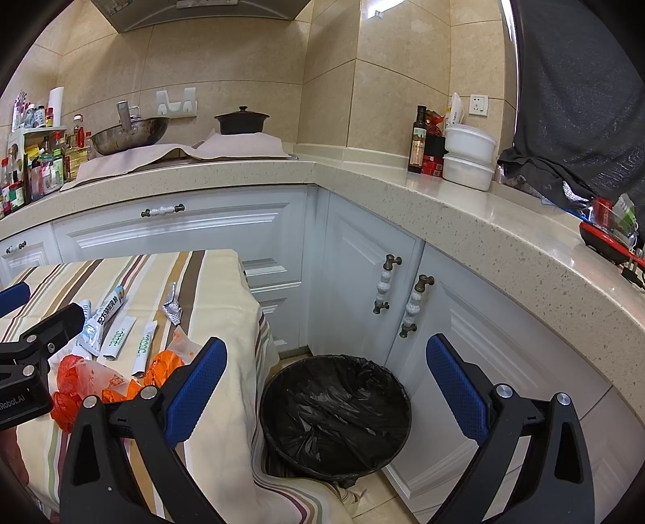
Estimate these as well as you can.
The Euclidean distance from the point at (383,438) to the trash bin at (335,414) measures 11.3 centimetres.
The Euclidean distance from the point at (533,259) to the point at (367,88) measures 73.0 centimetres.
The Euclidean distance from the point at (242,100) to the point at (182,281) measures 94.0 centimetres.
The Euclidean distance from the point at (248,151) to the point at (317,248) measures 35.9 centimetres.
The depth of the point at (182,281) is 38.6 centimetres.
